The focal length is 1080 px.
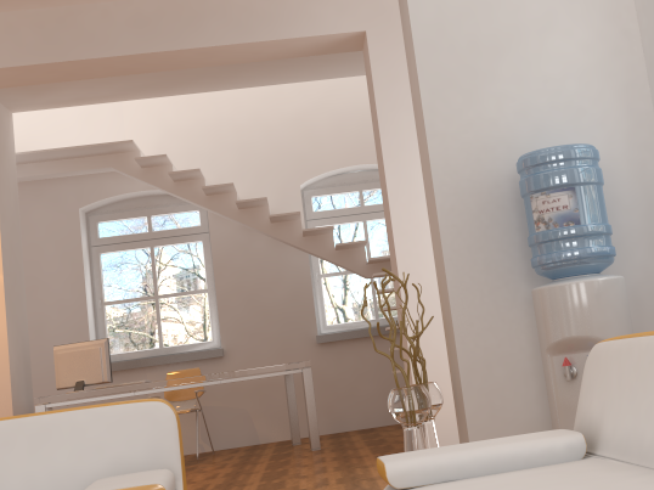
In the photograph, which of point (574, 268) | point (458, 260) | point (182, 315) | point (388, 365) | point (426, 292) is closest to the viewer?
point (574, 268)

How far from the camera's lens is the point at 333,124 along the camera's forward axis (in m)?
11.6

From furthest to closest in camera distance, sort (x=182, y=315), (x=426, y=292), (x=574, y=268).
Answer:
(x=182, y=315) > (x=426, y=292) > (x=574, y=268)

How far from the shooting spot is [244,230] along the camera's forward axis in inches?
450

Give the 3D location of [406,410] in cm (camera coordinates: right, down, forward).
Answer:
(36, 74, 488)

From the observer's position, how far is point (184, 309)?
13437mm

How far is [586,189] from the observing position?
182 inches

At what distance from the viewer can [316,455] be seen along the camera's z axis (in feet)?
28.8

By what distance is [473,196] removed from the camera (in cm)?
503

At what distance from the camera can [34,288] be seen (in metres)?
11.3

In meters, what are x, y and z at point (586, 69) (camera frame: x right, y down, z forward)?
(1.26, -0.85, 5.10)

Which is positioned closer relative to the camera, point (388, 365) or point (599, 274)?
point (599, 274)

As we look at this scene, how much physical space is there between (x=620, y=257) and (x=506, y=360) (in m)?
0.73

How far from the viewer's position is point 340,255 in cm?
1075

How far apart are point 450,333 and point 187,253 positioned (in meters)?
8.74

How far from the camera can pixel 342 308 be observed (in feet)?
44.2

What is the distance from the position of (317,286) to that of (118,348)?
3.03 metres

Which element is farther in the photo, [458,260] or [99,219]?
[99,219]

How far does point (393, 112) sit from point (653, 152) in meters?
2.78

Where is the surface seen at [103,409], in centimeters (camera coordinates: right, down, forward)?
(-76, 56, 382)

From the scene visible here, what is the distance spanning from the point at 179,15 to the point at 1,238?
118 inches

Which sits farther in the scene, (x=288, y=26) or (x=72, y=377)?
(x=72, y=377)

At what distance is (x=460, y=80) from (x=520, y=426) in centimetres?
163
